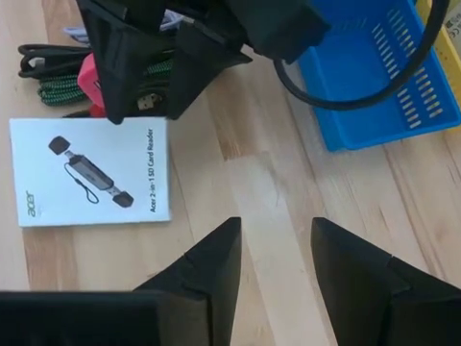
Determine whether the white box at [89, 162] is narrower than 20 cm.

Yes

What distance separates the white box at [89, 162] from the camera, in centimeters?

~24.4 cm

